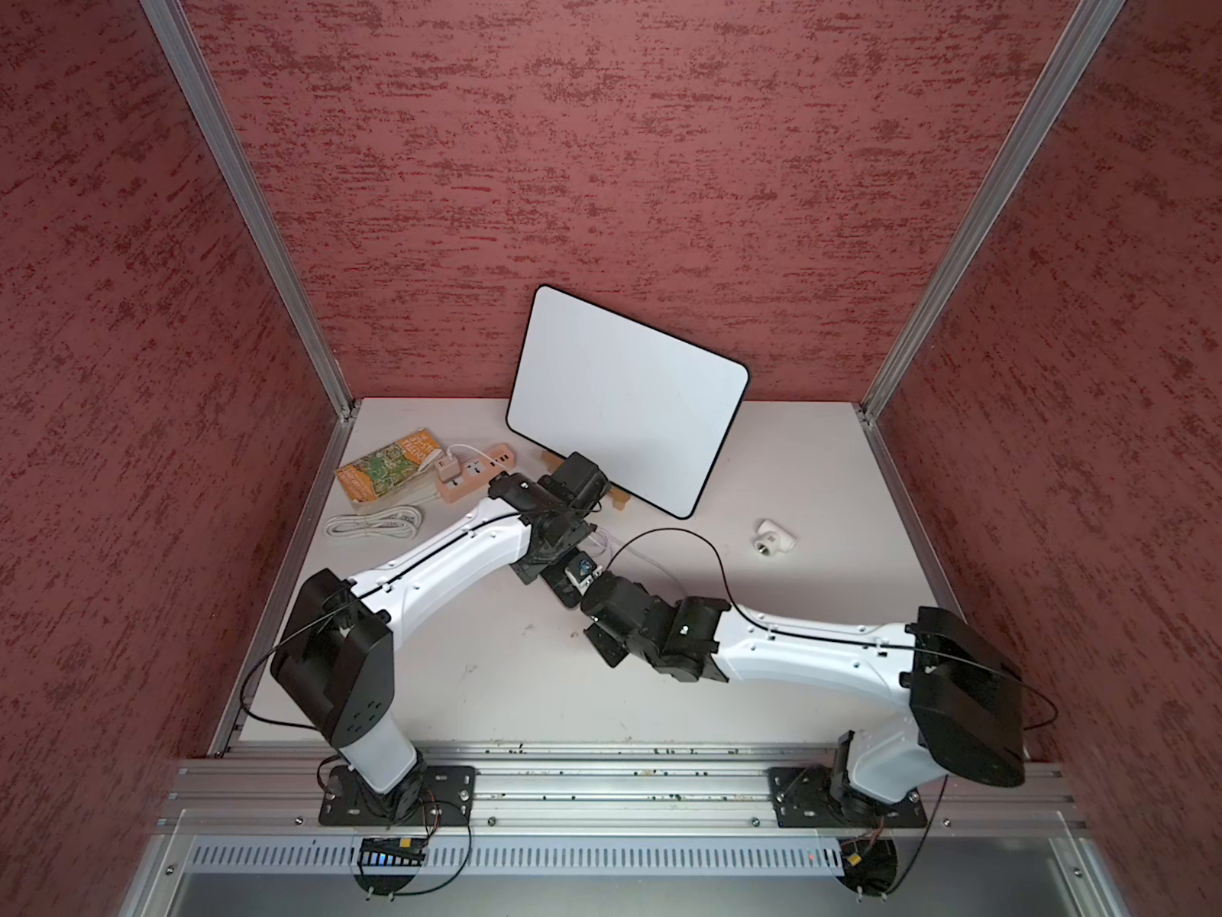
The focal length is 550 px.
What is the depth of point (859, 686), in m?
0.474
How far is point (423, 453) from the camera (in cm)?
110.2
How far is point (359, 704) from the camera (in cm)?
44.5
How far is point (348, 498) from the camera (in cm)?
102.0
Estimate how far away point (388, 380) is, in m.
1.223
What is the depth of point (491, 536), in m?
0.546
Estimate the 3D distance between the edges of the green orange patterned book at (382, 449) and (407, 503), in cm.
13.4
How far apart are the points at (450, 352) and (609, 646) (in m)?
0.715
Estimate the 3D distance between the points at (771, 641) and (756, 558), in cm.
48.4
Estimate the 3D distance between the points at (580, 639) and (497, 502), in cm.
40.7
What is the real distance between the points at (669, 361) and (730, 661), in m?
0.496
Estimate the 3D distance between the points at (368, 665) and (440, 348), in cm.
84.0
